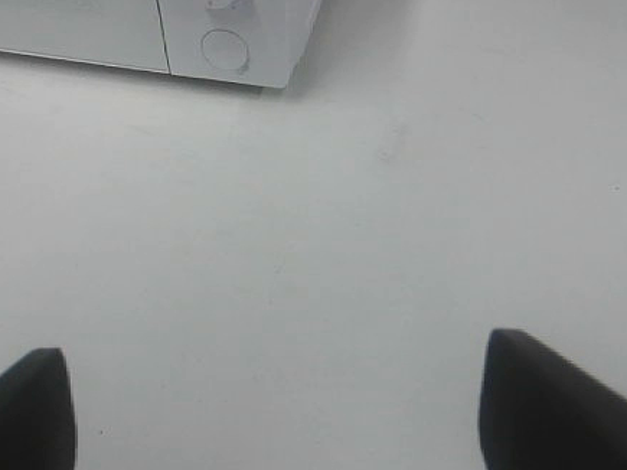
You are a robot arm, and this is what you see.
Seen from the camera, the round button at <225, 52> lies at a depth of 51.1 cm.
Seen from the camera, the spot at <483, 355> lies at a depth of 41.0 cm.
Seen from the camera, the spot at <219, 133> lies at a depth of 51.7 cm.
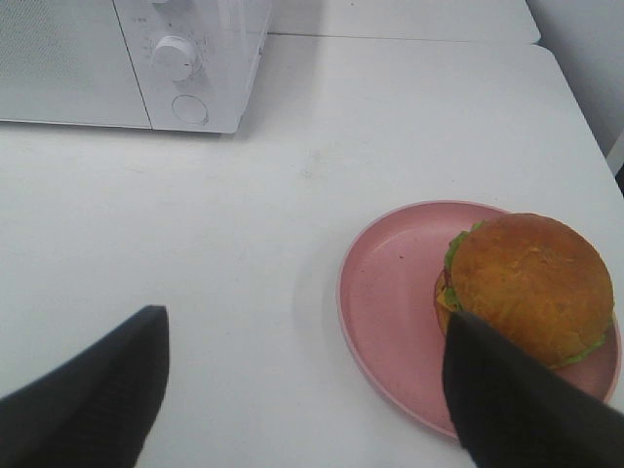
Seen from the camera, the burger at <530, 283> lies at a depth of 28.7 cm.
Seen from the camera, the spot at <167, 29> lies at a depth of 43.9 cm.
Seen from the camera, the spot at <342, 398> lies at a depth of 34.9 cm.
